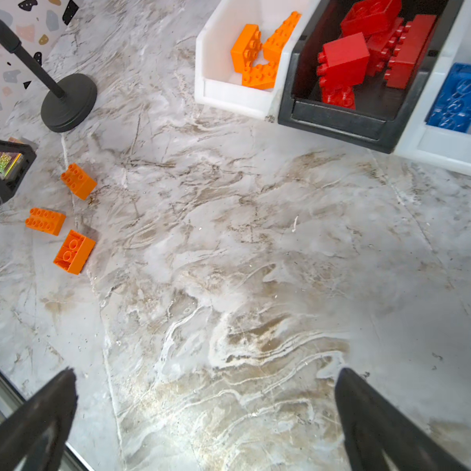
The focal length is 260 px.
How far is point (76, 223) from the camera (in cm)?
39.4
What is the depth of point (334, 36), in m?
0.307
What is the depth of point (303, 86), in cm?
30.3
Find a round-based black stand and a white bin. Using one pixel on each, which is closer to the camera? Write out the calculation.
Round-based black stand: at (64, 112), depth ≈ 46.5 cm
White bin: at (218, 89), depth ≈ 33.4 cm
Compare the depths: 33.4 < 46.5
Answer: white bin
